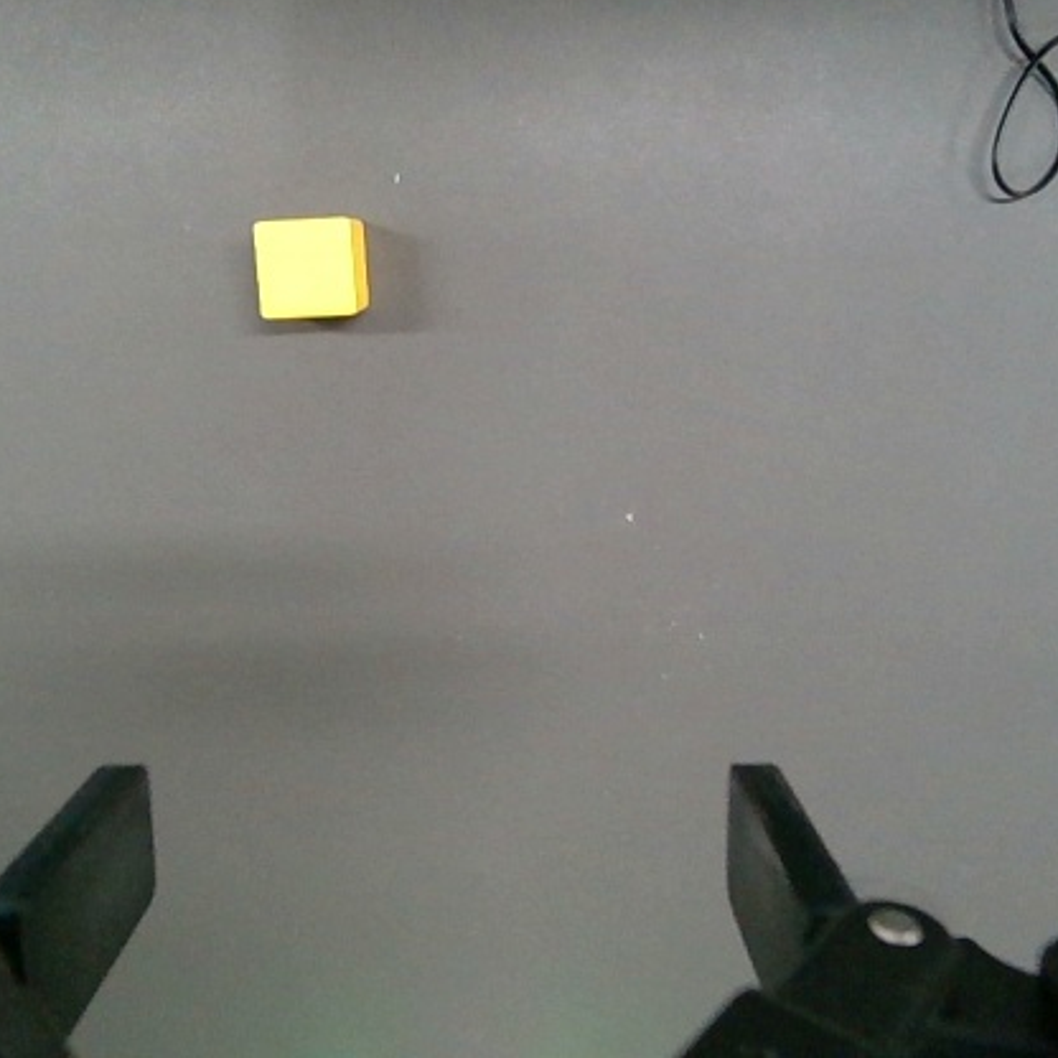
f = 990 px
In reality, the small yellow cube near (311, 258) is 55 mm wide.
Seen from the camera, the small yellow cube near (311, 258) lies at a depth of 509 mm.
